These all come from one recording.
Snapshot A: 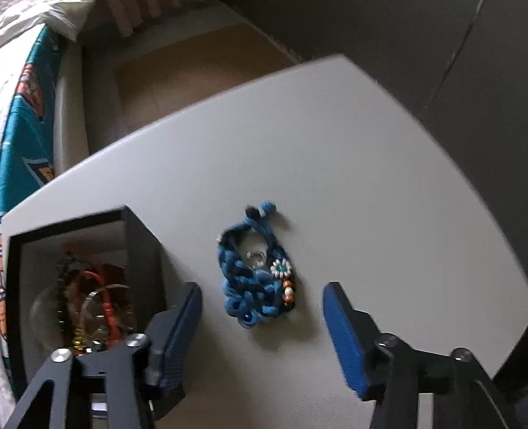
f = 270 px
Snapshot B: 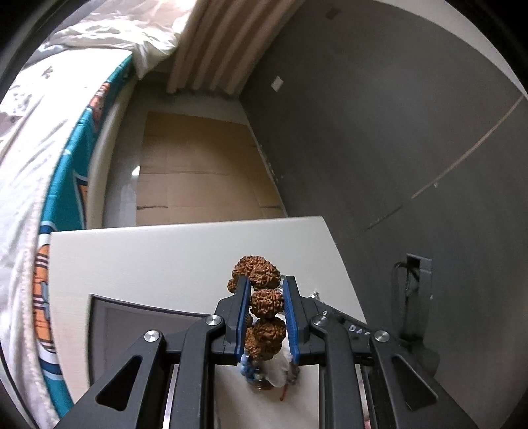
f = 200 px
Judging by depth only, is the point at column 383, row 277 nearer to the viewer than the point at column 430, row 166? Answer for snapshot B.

Nope.

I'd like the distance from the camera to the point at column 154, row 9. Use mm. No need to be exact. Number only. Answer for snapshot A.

1032

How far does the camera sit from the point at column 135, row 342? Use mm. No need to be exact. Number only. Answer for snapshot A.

72

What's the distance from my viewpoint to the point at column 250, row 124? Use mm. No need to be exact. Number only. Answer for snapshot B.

1276

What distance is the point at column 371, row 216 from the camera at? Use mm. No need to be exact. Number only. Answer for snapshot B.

647

